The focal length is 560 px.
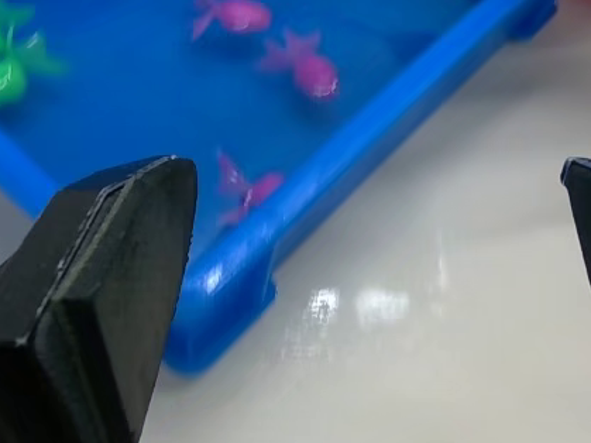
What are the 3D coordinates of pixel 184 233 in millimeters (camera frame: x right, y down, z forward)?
(-18, 2, 95)

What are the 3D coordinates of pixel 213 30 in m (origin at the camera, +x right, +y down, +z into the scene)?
(-0.038, -0.089, 0.260)

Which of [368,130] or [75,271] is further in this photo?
[368,130]

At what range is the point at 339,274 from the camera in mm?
232

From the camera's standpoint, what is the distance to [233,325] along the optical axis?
193 mm

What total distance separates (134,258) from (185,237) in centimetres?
2.5

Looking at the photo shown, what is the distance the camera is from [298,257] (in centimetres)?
23.2

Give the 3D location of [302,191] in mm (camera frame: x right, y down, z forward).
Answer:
(2, -9, 153)

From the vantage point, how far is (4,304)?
6.0cm

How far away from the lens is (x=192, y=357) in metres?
0.19

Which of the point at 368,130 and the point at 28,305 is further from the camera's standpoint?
the point at 368,130

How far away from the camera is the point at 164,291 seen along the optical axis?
0.08 meters

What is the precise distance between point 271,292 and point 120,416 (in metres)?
0.14

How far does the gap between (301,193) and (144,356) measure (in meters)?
0.09

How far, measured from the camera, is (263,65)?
253 millimetres

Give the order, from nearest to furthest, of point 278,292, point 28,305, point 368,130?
point 28,305, point 368,130, point 278,292

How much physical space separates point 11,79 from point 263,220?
0.13 m

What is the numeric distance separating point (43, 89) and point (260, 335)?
5.33 inches

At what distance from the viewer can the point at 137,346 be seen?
72mm

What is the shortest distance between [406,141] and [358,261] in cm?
6.6

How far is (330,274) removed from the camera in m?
0.23

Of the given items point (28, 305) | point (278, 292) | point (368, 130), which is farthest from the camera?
point (278, 292)

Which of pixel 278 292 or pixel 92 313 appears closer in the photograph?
pixel 92 313
